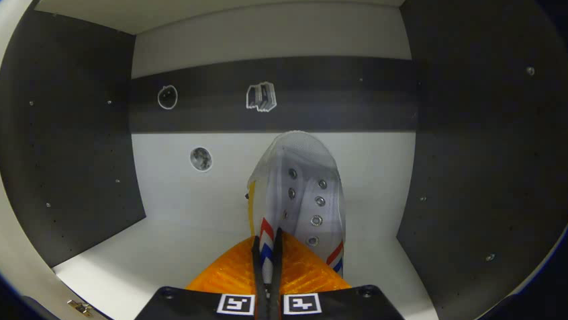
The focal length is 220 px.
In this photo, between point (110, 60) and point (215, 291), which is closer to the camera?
point (215, 291)

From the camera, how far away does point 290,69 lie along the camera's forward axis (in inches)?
10.91

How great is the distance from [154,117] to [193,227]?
0.244 m

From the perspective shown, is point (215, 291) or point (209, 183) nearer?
point (215, 291)

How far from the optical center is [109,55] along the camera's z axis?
0.776ft

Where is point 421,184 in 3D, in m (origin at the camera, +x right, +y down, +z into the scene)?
(0.195, 0.043, 0.257)

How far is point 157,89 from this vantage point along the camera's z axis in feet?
1.006

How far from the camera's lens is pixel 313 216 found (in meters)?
0.162

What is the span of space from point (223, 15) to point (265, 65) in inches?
5.30

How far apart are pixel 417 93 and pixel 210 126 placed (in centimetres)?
32.1

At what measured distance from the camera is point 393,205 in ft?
1.008

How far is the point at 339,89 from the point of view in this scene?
10.86 inches

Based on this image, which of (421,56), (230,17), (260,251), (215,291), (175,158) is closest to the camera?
(215,291)

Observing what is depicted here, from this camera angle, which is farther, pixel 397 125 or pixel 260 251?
pixel 397 125

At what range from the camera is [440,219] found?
0.644 ft

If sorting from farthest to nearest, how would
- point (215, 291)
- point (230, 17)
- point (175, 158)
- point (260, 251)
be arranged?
point (175, 158) > point (230, 17) > point (260, 251) > point (215, 291)

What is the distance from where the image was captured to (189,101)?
30.6 centimetres

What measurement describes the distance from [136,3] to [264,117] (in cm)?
29.6

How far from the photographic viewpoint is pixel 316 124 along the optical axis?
0.958ft

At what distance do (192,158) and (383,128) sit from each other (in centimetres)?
30.2

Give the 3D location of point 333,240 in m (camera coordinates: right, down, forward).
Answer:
(0.040, 0.072, 0.155)

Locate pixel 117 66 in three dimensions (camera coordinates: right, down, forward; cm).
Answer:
(-30.2, -18.7, 26.4)

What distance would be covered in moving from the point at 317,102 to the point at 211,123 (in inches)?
6.45
